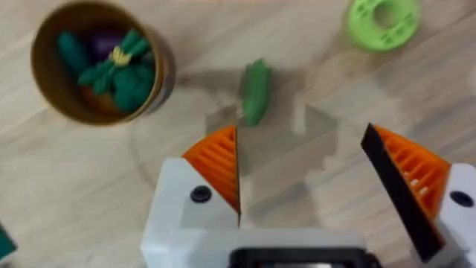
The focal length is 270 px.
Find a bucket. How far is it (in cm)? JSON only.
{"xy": [97, 63], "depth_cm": 35.9}
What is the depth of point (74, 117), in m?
0.313
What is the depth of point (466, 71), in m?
0.388
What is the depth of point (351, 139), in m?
0.394
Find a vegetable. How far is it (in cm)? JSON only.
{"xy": [255, 91], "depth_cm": 36.0}
